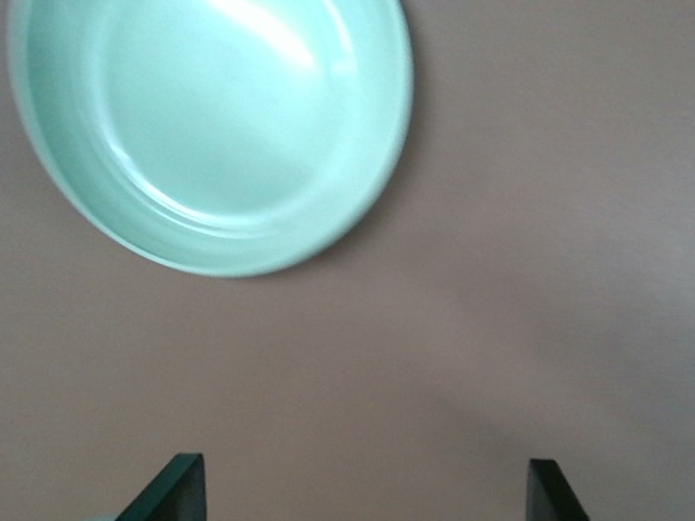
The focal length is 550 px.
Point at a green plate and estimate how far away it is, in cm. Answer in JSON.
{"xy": [214, 85], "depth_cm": 28.9}
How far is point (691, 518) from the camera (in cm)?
33.5
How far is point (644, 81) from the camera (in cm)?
27.7
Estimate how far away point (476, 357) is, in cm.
32.0
